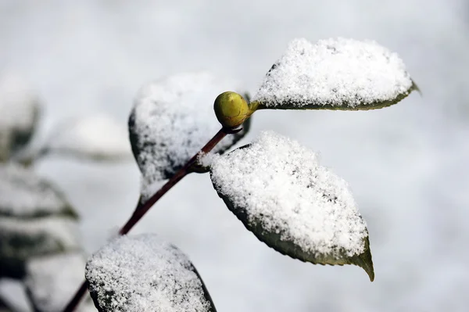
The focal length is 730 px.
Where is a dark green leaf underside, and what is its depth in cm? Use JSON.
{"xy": [331, 106], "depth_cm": 29.5}
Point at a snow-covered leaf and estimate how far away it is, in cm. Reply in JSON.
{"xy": [292, 202], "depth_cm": 29.1}
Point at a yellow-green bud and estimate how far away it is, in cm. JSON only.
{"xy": [230, 109], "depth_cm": 29.9}
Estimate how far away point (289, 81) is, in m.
0.31
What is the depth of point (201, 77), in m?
0.41
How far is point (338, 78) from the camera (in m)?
0.31
